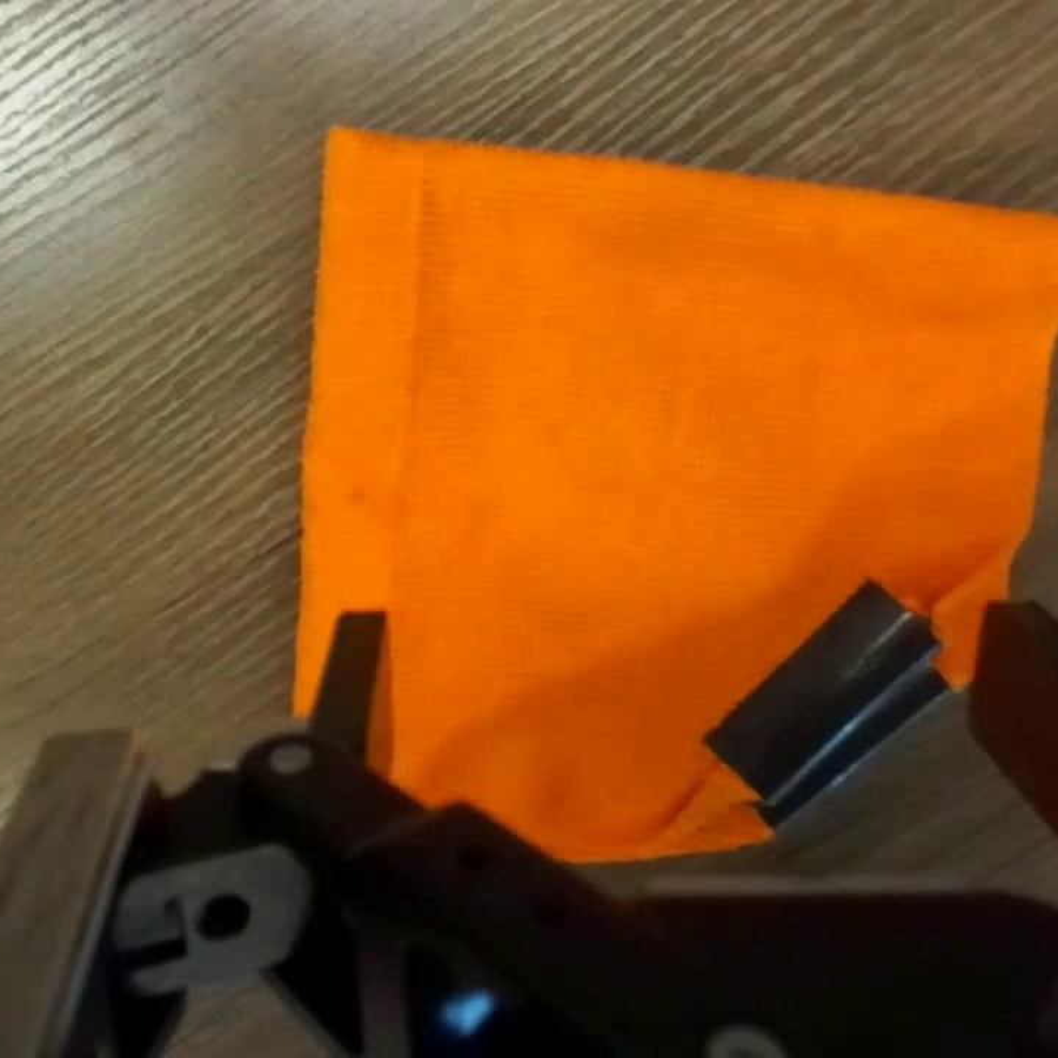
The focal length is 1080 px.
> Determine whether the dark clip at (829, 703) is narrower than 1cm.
no
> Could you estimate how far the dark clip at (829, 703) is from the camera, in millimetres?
roughly 236mm
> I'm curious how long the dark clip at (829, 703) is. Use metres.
roughly 0.053m
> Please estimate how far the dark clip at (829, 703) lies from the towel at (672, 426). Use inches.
roughly 2.7in
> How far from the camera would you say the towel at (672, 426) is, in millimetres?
roughly 233mm
